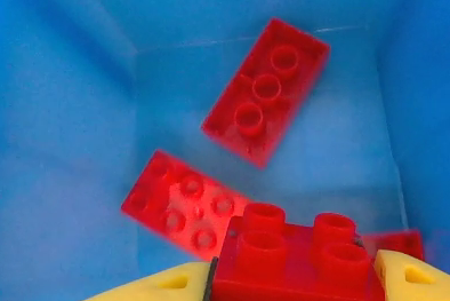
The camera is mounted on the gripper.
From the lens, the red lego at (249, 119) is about 8 inches away.
